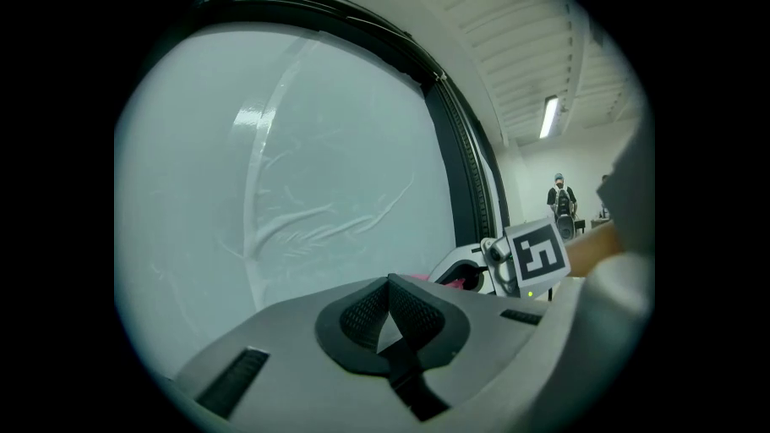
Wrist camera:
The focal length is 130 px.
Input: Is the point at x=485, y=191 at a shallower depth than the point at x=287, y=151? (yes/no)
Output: No
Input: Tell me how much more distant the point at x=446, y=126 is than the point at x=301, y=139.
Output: 207 mm
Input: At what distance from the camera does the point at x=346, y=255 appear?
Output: 137 mm
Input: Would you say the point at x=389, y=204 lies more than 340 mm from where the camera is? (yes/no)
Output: No
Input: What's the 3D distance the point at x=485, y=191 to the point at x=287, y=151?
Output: 396 mm
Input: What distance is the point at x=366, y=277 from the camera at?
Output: 146 mm
